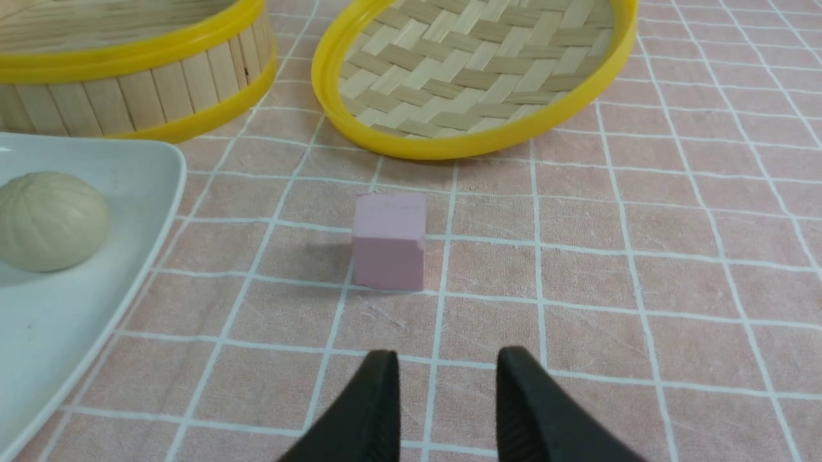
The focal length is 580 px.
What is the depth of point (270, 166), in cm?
36.3
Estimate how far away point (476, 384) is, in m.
0.25
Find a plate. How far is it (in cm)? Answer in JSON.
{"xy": [148, 193], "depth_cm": 32.6}
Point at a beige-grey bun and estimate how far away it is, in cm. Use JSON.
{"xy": [50, 220], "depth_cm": 26.9}
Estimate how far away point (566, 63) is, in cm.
37.1
